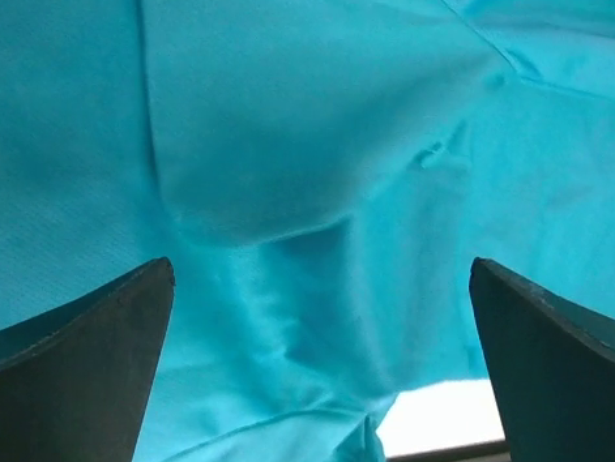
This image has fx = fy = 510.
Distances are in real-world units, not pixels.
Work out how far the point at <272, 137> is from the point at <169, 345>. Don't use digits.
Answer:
four inches
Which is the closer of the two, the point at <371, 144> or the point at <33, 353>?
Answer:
the point at <33, 353>
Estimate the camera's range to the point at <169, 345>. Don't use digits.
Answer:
eight inches
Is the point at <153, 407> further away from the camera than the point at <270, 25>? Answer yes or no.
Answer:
yes
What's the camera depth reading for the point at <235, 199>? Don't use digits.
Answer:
eight inches
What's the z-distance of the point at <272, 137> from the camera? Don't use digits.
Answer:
eight inches
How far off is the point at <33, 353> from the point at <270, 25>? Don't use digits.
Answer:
five inches
